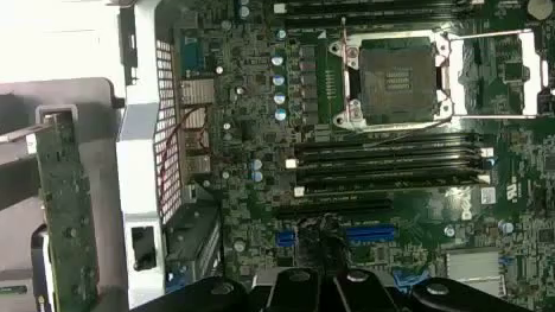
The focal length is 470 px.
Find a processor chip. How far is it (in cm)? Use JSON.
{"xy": [397, 77], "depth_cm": 35.9}
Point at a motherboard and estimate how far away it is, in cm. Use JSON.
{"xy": [378, 123], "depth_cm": 36.0}
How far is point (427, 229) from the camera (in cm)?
36.6
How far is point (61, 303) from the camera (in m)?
0.30
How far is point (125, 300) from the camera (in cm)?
37.7
